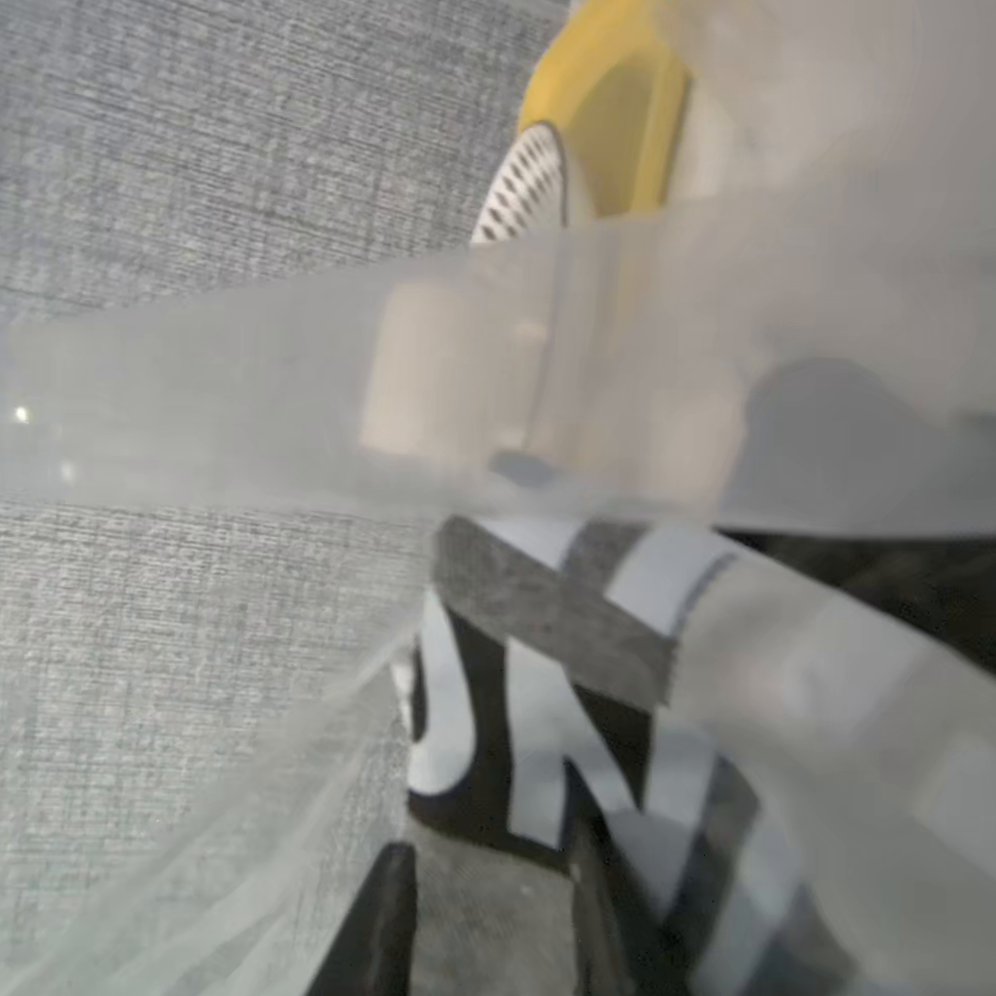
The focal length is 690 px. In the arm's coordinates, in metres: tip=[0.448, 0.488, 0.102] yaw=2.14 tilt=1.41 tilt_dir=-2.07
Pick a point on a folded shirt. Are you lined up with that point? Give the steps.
Folded shirt: pixel (528, 750)
Going straight down, the gripper lands at: (541, 890)
Error right in the image ≈ 0.011 m
Error up in the image ≈ 0.014 m
Image right, in the arm's axes = (cos(yaw), sin(yaw)) = (cos(2.14), sin(2.14)) = (-0.539, 0.842)
Image up, in the arm's axes = (-sin(yaw), cos(yaw)) = (-0.842, -0.539)
Move = error right × image right + error up × image up = 0.011 × (-0.539, 0.842) + 0.014 × (-0.842, -0.539) = (-0.018, 0.002) m
Target = tip + move = (0.448, 0.488) + (-0.018, 0.002) = (0.430, 0.490) m
Length of the move = √((-0.018)² + 0.002²) = 0.018 m
Lined up (within 0.02 m)? 0.018 < 0.02, so yes
